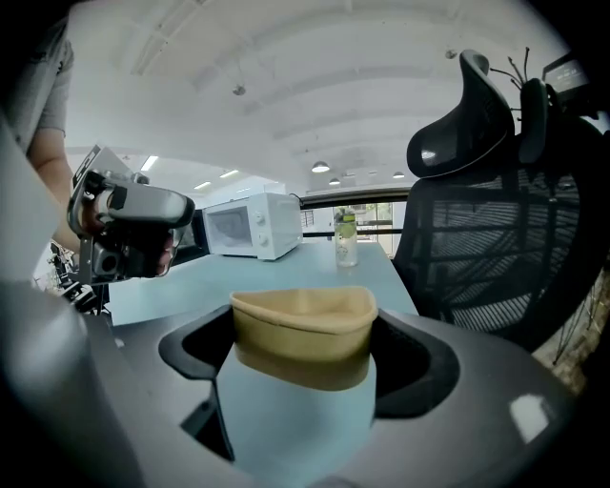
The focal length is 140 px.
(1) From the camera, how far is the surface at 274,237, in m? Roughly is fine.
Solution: 0.52 metres.
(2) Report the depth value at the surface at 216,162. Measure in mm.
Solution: 2616 millimetres.
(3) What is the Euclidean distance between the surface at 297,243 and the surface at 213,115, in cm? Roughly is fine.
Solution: 362 centimetres.
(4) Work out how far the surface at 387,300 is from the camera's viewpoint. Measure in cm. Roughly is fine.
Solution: 24 centimetres.
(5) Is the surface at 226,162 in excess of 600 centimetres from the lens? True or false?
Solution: False.
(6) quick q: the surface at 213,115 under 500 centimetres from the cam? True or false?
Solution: True.
